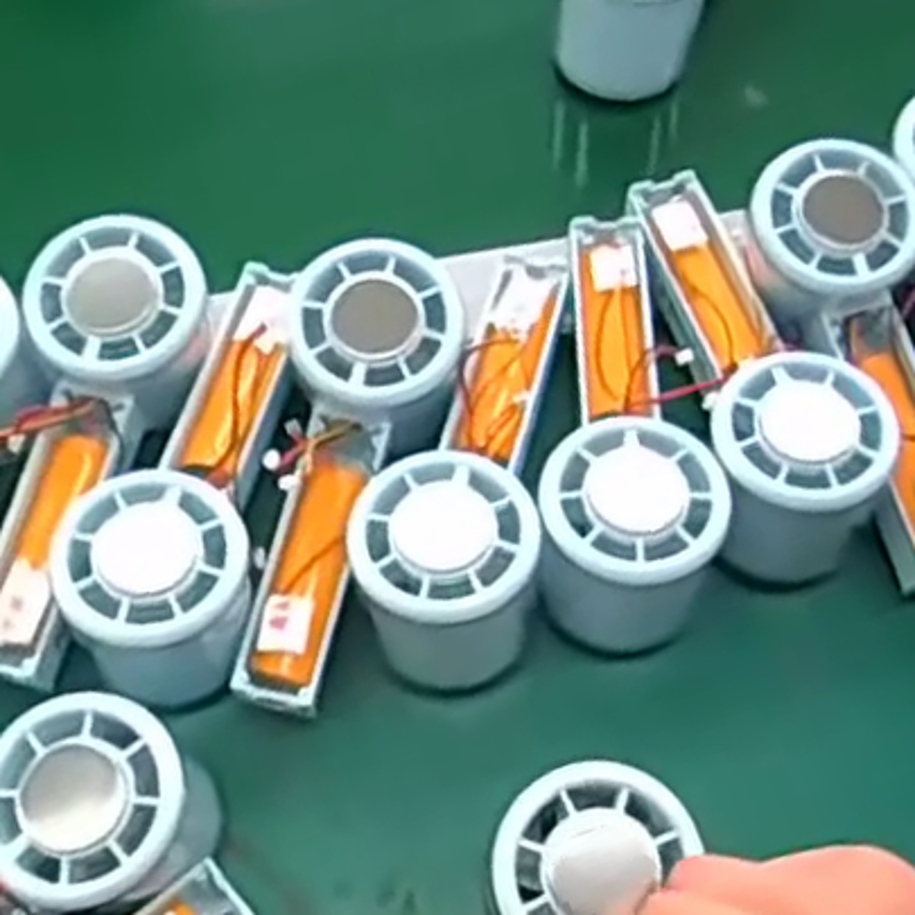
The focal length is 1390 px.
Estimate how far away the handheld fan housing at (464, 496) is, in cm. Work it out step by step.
Endpoints: (507, 261), (461, 692)
True span ~ 14.3 cm
Span in the image = sqrt((507 - 461)**2 + (692 - 261)**2) = 433 px
Distance from the camera = focal length * true span / span in the image = 1390 * 14.3 / 433 = 45.9 cm
